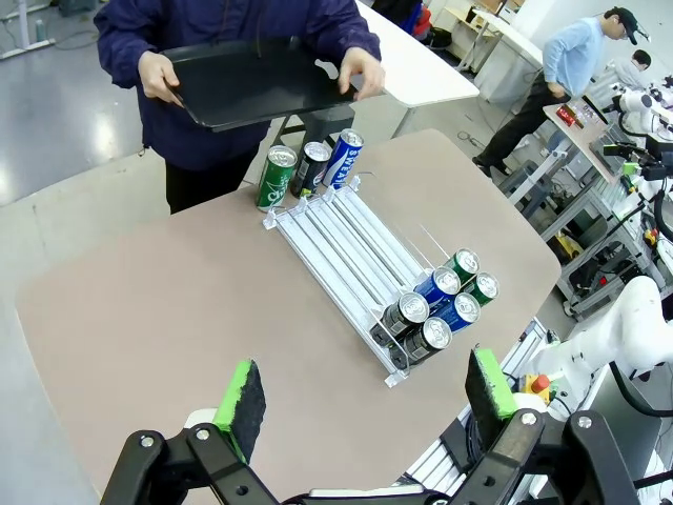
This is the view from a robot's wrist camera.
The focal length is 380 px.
The range from the camera to the rack @ [346, 236] is 75.3 cm.
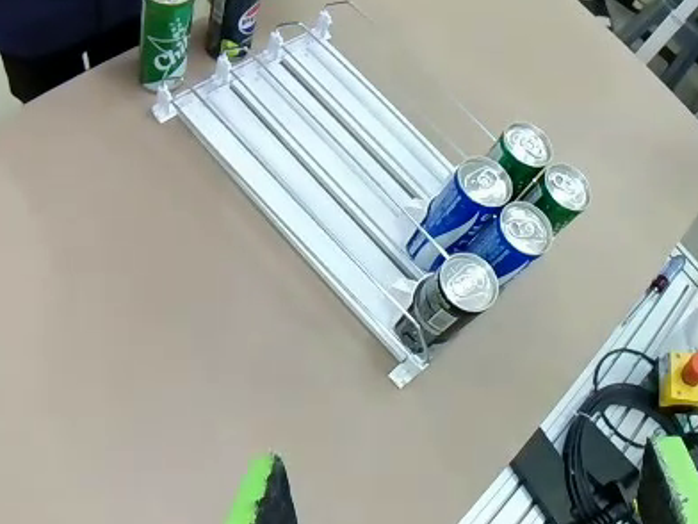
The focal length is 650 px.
The range from the camera to the bench @ [64, 291] is 54.4 cm.
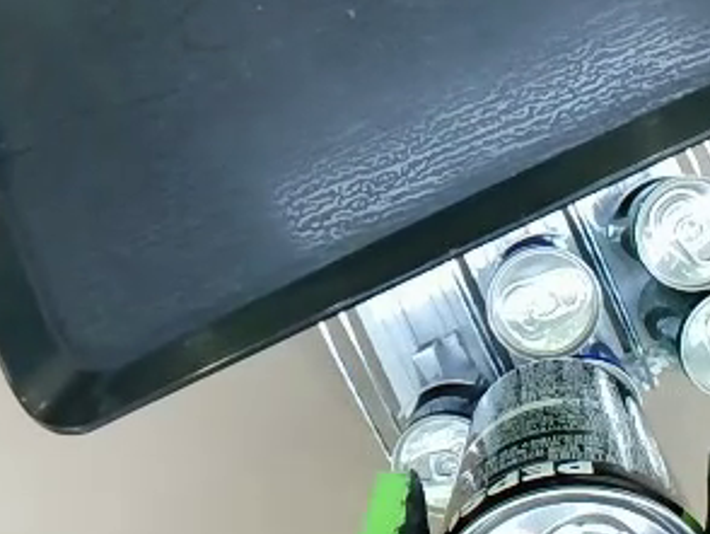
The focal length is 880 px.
The range from the camera to the tray @ [332, 18] is 34.3 cm.
